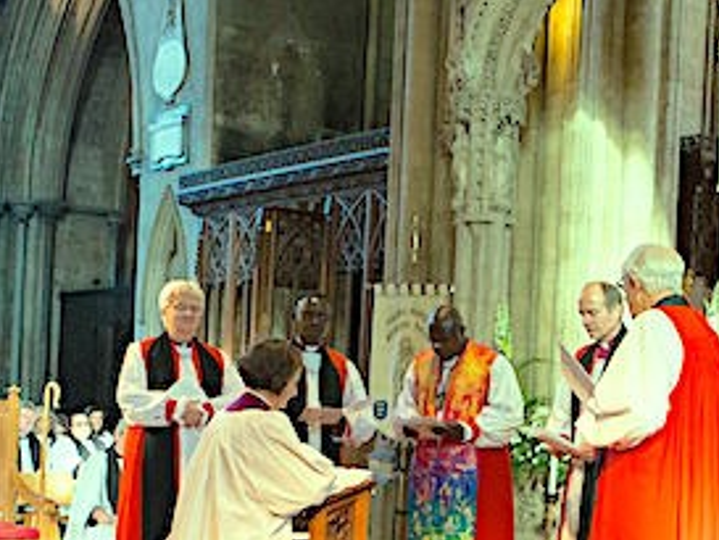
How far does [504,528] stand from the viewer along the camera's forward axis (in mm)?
6808

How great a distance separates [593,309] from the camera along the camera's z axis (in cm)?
541

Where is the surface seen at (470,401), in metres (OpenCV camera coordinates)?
(0.52, 0.62, 6.80)

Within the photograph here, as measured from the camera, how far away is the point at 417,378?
6.98 meters

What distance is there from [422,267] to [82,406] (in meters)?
9.49

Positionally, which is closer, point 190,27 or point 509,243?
point 509,243

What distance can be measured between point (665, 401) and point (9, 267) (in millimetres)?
17051

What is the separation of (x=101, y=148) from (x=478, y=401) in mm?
14974

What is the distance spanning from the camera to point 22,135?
2038cm

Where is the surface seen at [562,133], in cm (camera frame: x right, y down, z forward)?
(142, -95, 1012)

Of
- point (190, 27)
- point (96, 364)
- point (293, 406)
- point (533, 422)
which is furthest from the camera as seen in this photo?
point (96, 364)

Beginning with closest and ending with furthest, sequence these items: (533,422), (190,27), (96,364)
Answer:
(533,422) → (190,27) → (96,364)

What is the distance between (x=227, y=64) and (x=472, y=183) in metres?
5.11

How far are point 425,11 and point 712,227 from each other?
2532 mm

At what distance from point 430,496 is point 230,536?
238cm

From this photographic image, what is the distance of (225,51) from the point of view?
14242 millimetres

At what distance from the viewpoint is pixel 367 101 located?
49.8ft

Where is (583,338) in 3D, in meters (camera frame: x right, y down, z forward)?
(1.50, 0.46, 9.62)

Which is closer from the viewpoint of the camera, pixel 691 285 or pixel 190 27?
pixel 691 285

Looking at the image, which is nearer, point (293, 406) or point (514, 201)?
point (293, 406)

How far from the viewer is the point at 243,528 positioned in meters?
4.54

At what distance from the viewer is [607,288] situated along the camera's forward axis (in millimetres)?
5416

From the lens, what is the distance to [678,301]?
14.5 feet
